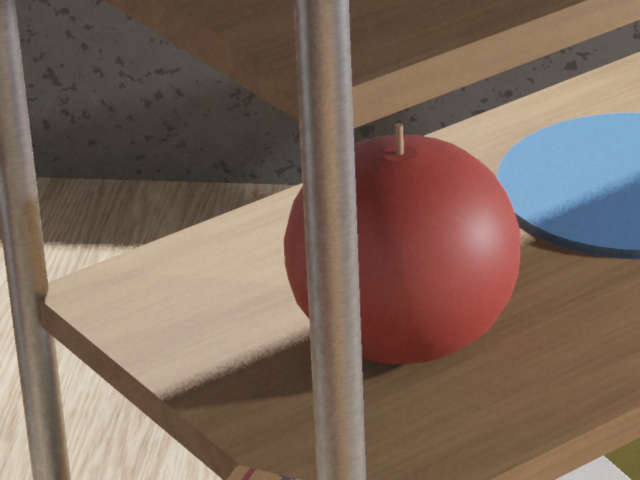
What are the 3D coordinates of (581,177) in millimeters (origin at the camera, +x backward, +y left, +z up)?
(-858, -98, 23)

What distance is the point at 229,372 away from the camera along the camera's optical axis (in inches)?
30.06

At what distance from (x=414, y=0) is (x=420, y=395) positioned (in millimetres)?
153

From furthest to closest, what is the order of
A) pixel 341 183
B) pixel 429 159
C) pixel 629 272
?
1. pixel 629 272
2. pixel 429 159
3. pixel 341 183

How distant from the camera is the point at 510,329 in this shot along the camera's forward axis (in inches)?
30.67

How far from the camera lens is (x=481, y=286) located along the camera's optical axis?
730 millimetres

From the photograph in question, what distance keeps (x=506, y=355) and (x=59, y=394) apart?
172mm

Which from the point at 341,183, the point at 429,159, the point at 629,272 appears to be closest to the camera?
the point at 341,183

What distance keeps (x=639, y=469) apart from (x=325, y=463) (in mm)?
286

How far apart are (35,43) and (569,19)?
0.576 metres

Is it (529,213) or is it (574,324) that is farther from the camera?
(529,213)

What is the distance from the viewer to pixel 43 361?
821mm

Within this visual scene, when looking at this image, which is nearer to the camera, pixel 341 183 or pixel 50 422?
pixel 341 183

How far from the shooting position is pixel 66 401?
1040mm

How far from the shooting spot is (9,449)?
101.0 cm

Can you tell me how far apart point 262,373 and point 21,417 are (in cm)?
29.4

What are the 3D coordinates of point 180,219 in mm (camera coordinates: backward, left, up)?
(-1176, 71, 10)

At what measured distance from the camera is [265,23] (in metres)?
0.642

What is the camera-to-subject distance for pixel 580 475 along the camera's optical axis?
83.9 cm

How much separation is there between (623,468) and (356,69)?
0.346 m

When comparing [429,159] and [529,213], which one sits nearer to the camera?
[429,159]

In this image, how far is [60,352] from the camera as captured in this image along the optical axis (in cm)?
107.5

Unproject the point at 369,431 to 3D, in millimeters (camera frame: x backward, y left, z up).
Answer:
(-732, -16, -61)
